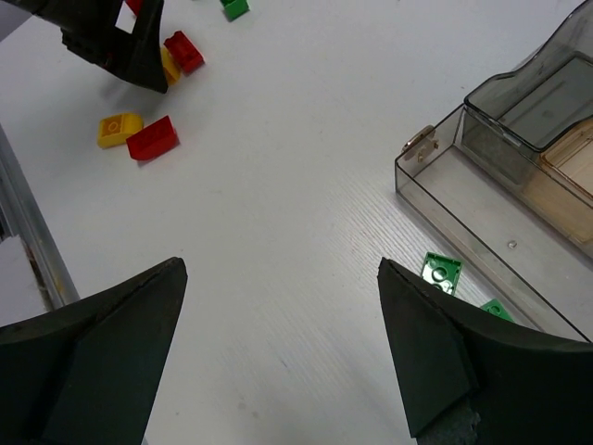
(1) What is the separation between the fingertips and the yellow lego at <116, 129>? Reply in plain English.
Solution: Distance from the fingertips to the yellow lego at <116, 129>: 42.3 cm.
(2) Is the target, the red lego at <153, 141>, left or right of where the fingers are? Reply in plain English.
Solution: To center on the red lego at <153, 141>, the arm must translate left.
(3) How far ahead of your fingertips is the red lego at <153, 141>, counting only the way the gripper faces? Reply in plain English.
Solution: The fingertips would draw even with the red lego at <153, 141> after a forward move of 28.1 cm.
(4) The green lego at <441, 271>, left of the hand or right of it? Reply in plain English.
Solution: For alignment with the green lego at <441, 271>, the direction of travel is right.
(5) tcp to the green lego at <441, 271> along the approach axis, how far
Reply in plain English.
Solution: For the fingertips to be even with the green lego at <441, 271>, the arm must advance 9.7 cm.
